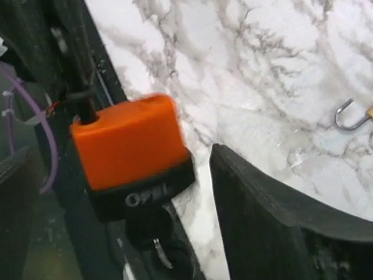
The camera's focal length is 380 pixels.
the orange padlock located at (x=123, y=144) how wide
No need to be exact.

Around 0.04m.

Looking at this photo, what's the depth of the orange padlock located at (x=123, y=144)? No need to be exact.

Around 0.14m.

